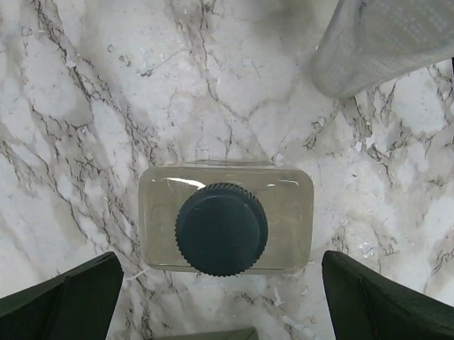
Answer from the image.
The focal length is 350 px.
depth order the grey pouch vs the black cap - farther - The grey pouch
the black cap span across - 1.3 inches
